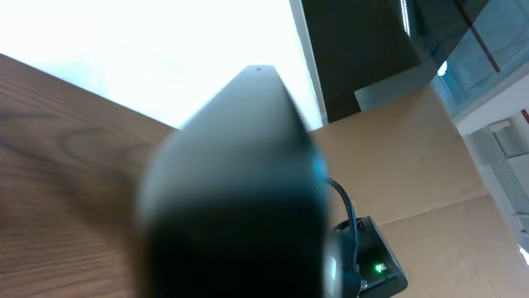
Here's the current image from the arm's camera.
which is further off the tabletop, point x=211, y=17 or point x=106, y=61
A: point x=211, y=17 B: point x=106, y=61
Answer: A: point x=211, y=17
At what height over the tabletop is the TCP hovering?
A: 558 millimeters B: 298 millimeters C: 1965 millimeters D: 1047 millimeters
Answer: B: 298 millimeters
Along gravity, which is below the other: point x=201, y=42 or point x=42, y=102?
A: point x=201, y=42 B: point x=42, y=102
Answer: B: point x=42, y=102
